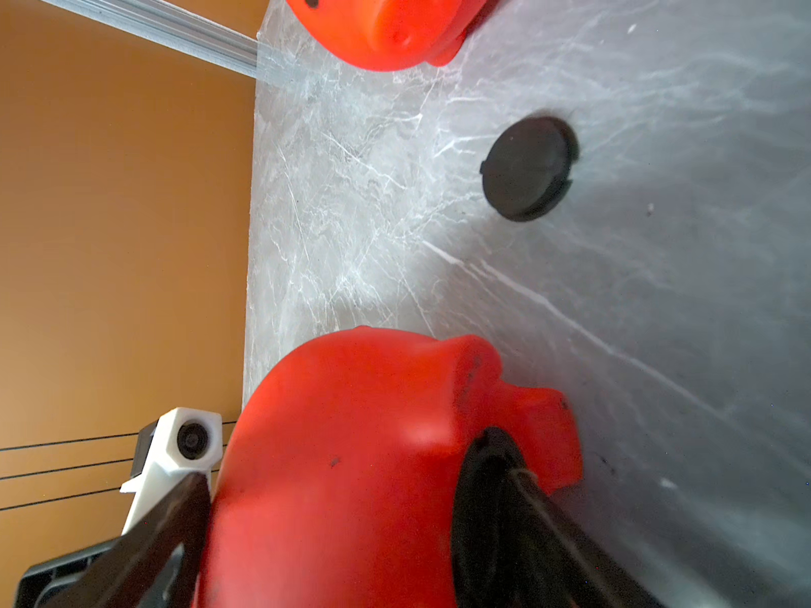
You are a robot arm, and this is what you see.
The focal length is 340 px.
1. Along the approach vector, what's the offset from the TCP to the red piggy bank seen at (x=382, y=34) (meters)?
0.084 meters.
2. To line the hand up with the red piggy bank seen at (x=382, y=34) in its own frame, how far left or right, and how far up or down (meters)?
0.008 meters right, 0.111 meters up.
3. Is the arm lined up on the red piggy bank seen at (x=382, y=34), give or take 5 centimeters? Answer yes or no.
No.
